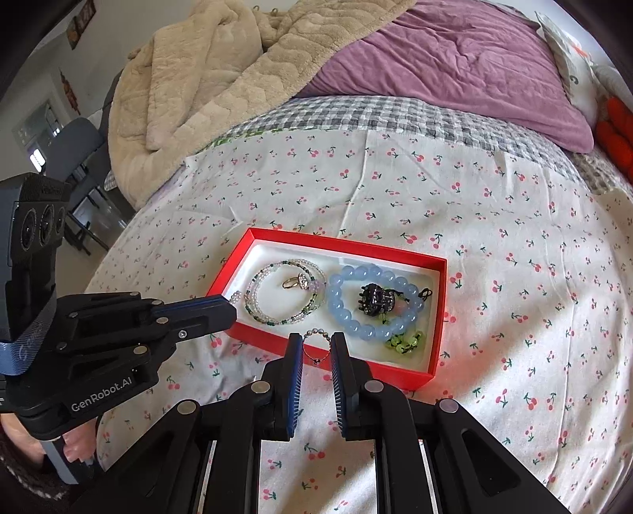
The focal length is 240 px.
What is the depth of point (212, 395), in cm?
19.6
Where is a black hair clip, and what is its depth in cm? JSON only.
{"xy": [374, 299], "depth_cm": 16.8}
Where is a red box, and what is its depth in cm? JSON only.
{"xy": [435, 316], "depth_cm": 15.8}
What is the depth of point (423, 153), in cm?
28.5
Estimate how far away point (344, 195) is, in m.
0.294
